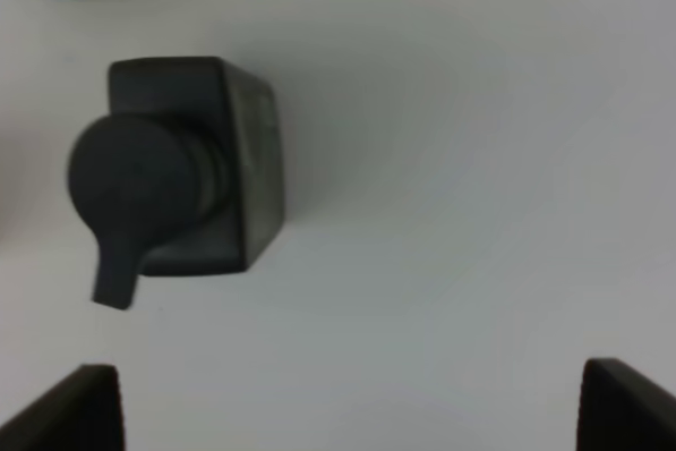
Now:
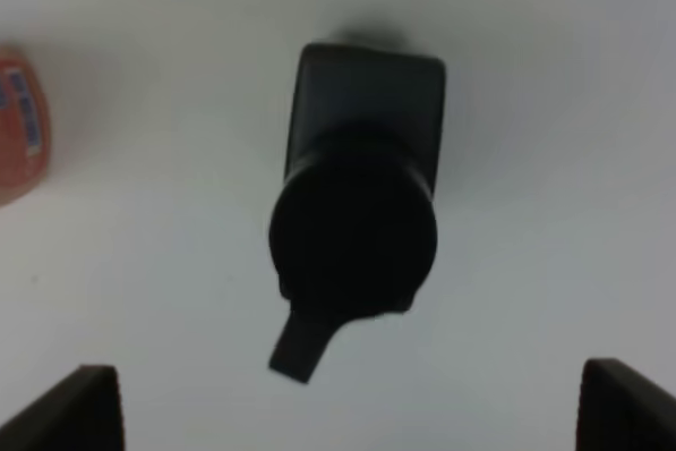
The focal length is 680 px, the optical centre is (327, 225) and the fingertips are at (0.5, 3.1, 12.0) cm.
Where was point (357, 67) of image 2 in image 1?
[151, 73]
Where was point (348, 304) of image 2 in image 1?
[135, 226]
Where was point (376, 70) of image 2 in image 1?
[165, 72]
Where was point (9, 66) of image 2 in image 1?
out of view
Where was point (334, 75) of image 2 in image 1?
[136, 83]
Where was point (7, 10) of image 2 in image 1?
out of view
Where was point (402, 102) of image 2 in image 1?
[190, 93]
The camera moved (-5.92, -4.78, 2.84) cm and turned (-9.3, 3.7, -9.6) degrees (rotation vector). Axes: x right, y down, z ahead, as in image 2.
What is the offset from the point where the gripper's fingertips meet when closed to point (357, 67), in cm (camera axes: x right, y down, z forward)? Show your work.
In image 1: (151, 73)
Lens distortion: small
Without the rotation = (151, 73) rotated by (9.3, -3.7, 9.6) degrees = (132, -86)
Disparity in x = 132 − 357 = -225 px
Pixels from centre = 132 − 327 = -195 px
Depth = (focal length × move right − pixels from centre × move ahead) / disparity = (680 × (-5.92) − (-195) × 2.84) / (-225) = (-4025.6 − (-553.8)) / (-225) = -3471.8 / (-225) = 15.4 cm
Right of the camera = (x − centre x) × depth / focal length = (357 − 327) × 15.4 / 680 = 0.7 cm
Down from the camera = (y − centre y) × depth / focal length = (67 − 225) × 15.4 / 680 = -3.6 cm
From the fingertips = (right, down, depth) − fingertips = (0.7, -3.6, 15.4) − (0.5, 3.1, 12.0) = (0.2, -6.7, 3.4) cm
If I closed now, would that point be between the fingertips? no
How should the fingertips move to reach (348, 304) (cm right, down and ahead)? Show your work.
In image 1: (135, 226)
Lens distortion: small
Without the rotation = (135, 226) rotated by (9.3, -3.7, 9.6) degrees = (95, 77)
Disparity in x = 95 − 348 = -253 px
Pixels from centre = 95 − 327 = -232 px
Depth = (focal length × move right − pixels from centre × move ahead) / disparity = (680 × (-5.92) − (-232) × 2.84) / (-253) = (-4025.6 − (-658.88)) / (-253) = -3366.72 / (-253) = 13.3 cm
Right of the camera = (x − centre x) × depth / focal length = (348 − 327) × 13.3 / 680 = 0.4 cm
Down from the camera = (y − centre y) × depth / focal length = (304 − 225) × 13.3 / 680 = 1.5 cm
From the fingertips = (right, down, depth) − fingertips = (0.4, 1.5, 13.3) − (0.5, 3.1, 12.0) = (-0.1, -1.6, 1.3) cm
If I closed now, would that point be between the fingertips? no
